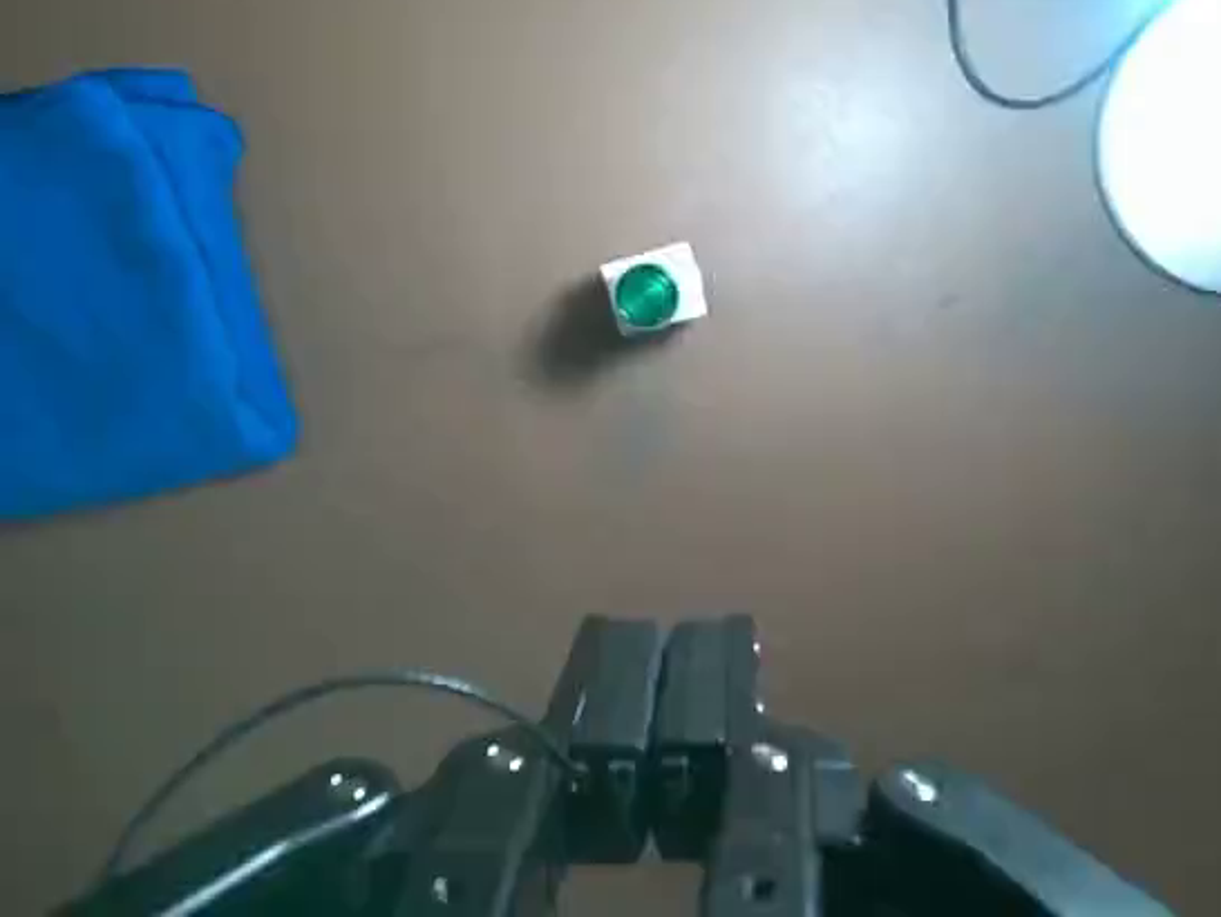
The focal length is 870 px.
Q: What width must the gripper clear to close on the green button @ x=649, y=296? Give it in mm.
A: 23
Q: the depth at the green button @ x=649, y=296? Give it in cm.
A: 31.9
